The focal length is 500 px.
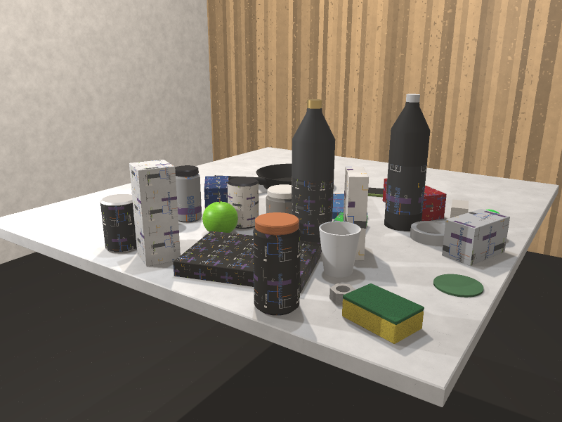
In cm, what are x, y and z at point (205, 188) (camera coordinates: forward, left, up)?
(123.4, 18.7, 5.5)

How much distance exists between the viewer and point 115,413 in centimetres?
192.8

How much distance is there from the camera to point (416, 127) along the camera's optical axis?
3.633 ft

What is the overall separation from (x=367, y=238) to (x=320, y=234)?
239 millimetres

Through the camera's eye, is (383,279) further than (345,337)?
Yes

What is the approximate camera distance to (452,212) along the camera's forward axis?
1.22 m

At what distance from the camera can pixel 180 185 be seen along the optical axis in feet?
3.92

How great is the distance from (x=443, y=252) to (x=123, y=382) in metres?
1.60

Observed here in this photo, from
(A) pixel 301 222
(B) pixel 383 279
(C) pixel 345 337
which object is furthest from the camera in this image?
(A) pixel 301 222

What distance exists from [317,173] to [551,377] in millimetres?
1775

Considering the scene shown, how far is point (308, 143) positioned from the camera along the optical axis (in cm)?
98.0

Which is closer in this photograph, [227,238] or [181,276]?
[181,276]

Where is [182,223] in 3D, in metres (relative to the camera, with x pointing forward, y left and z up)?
(1.225, 0.242, -0.030)

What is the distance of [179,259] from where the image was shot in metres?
0.94

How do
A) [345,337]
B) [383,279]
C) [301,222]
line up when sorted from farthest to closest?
[301,222], [383,279], [345,337]

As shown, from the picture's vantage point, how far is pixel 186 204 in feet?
3.96

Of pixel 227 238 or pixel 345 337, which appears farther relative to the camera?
pixel 227 238

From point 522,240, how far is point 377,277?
0.41m

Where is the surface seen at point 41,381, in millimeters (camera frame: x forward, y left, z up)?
(2109, 1013, -720)

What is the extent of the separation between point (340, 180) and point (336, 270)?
74.0 centimetres

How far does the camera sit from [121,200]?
3.359 ft

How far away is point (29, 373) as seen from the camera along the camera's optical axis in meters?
2.16

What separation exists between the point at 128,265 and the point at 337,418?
4.126 feet
